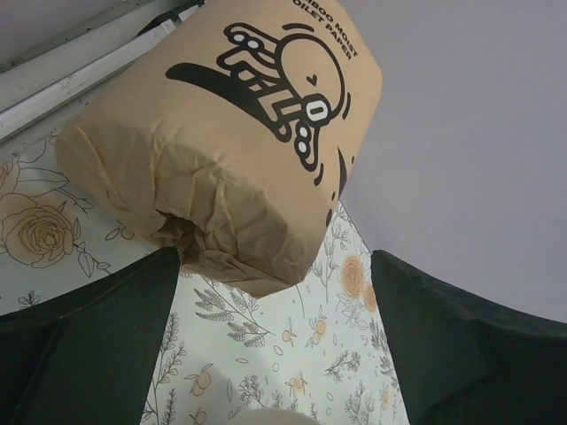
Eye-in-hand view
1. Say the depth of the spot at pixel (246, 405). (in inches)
About 8.8 in.
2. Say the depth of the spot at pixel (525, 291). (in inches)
About 12.8 in.
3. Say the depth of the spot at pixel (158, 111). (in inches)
About 4.1 in.
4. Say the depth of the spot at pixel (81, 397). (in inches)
About 3.1 in.
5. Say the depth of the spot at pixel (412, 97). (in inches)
About 9.8 in.
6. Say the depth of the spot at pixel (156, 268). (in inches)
About 4.9 in.
